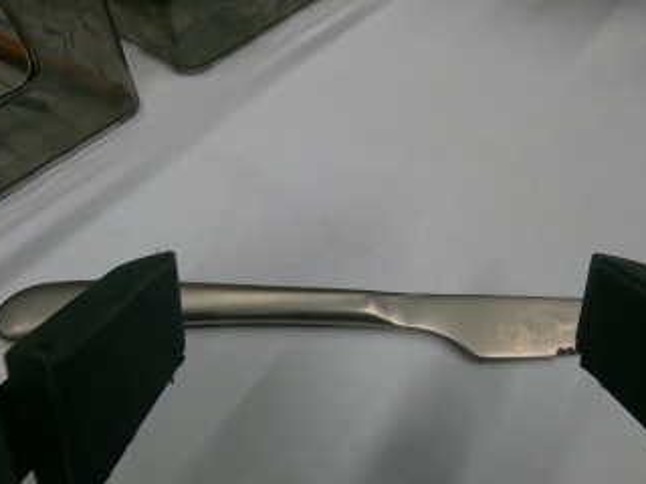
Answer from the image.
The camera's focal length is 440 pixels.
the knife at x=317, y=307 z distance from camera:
0.135 metres
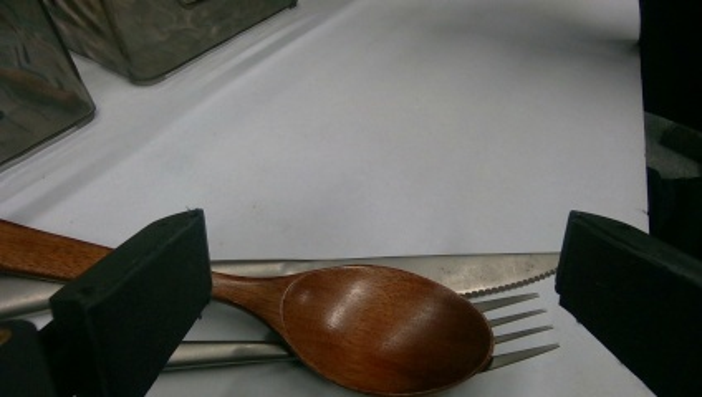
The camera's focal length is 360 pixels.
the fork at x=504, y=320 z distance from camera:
0.134 metres
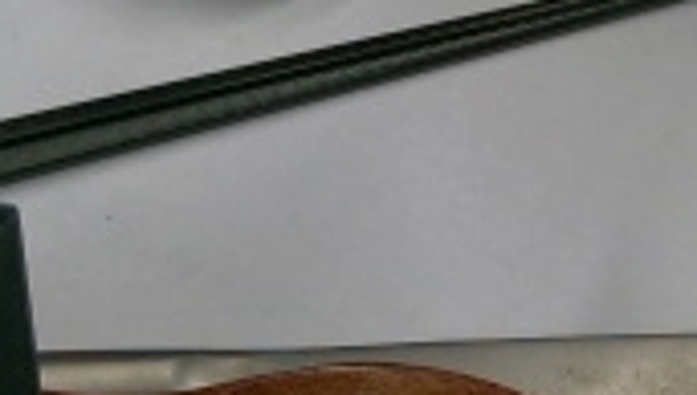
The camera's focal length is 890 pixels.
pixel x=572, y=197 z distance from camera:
0.171 metres
